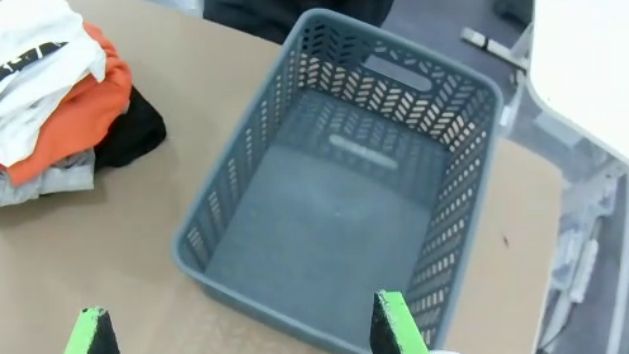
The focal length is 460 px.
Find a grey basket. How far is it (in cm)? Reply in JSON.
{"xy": [341, 194], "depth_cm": 50.2}
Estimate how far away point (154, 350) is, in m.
0.430
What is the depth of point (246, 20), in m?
0.790
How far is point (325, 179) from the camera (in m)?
0.507
